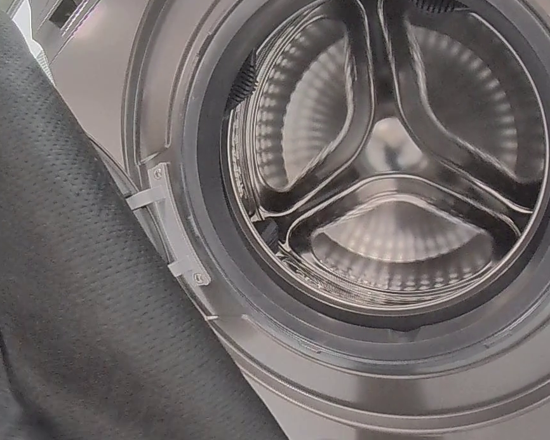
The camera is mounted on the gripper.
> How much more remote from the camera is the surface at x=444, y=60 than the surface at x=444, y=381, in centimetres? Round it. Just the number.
21
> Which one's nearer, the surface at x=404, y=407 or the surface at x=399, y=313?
surface at x=404, y=407
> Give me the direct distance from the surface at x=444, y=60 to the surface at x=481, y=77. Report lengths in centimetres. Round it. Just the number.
6
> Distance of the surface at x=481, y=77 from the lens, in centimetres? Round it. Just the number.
44
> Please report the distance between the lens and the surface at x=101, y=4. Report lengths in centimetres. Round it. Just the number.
28
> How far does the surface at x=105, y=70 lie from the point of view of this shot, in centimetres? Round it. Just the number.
30
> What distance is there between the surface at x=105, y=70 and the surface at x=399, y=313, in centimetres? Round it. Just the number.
38
